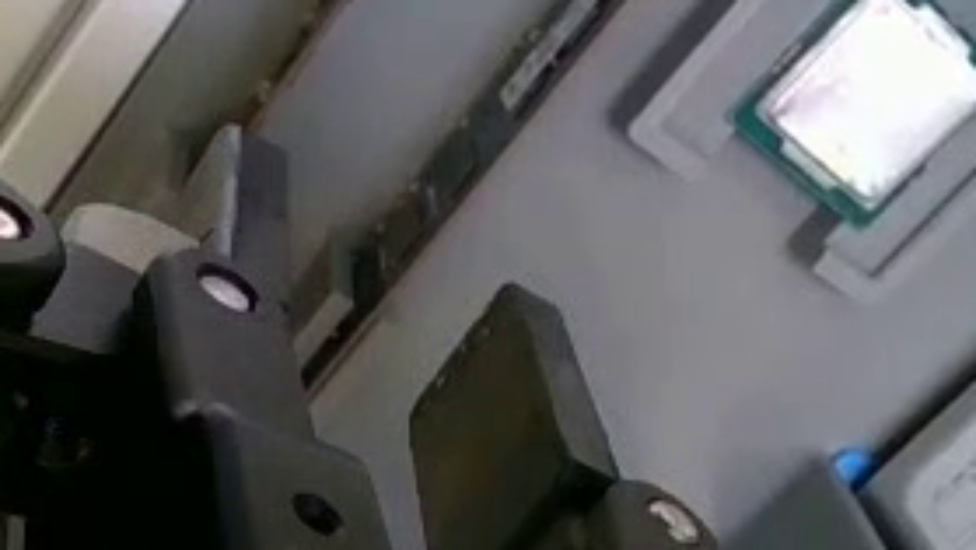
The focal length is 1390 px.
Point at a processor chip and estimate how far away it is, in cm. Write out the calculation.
Location: (890, 78)
Endpoints: (798, 178), (948, 21)
Span in the image = √((948 - 798)² + (178 - 21)²) = 217 px
Real span ≈ 3.6 cm
Depth = focal length · real span / span in the image = 1390 · 3.6 / 217 = 23.1 cm
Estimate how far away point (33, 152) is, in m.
0.26
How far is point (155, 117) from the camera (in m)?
0.26
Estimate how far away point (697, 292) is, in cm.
27.2
